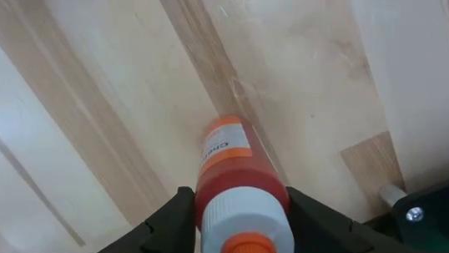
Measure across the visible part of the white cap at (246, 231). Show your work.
Actual size ≈ 2.5 cm
Edge pixels: (201, 237), (290, 227)
Size in the image = √((290 − 201)² + (237 − 227)²) = 90 px
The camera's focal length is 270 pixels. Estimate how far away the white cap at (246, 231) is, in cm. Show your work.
Distance = focal length × actual size ÷ size in the image = 270 × 2.5 ÷ 90 = 7.5 cm
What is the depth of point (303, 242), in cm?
8.4
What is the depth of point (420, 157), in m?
0.168
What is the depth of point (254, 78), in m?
0.153
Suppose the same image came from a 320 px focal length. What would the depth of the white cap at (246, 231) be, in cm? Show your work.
Distance = focal length × actual size ÷ size in the image = 320 × 2.5 ÷ 90 = 8.9 cm
